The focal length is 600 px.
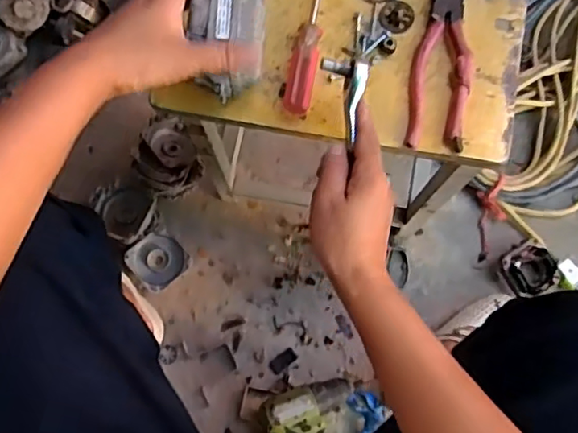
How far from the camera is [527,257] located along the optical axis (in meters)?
0.948

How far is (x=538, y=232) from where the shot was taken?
0.990 meters

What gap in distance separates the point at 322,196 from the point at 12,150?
219 mm

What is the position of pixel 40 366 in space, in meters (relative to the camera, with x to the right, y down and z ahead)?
(-0.190, 0.115, 0.459)

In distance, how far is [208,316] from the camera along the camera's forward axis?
3.091 ft

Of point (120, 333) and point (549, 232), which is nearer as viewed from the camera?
point (120, 333)

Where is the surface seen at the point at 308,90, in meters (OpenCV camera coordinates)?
(0.018, -0.113, 0.539)

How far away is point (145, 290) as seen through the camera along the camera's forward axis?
3.092 ft

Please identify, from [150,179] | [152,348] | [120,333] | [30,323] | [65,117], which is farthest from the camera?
[150,179]

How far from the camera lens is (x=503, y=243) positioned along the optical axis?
38.26 inches

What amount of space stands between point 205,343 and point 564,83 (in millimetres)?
726

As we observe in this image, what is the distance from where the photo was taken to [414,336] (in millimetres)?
424

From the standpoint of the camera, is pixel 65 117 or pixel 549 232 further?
pixel 549 232

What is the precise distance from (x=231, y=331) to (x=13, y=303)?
0.502m

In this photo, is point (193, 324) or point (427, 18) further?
point (193, 324)

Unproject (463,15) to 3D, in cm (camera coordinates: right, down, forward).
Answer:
(16.5, -19.0, 56.7)

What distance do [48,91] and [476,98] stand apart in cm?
36.8

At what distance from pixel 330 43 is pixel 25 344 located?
37.1 centimetres

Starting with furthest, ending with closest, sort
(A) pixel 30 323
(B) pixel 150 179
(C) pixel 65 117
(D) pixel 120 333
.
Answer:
(B) pixel 150 179
(D) pixel 120 333
(A) pixel 30 323
(C) pixel 65 117

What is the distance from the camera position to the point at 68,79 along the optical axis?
40.2 cm

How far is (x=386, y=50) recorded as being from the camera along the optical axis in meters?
0.560

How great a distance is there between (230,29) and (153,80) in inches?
3.38

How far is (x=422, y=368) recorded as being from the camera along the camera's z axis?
0.415 metres
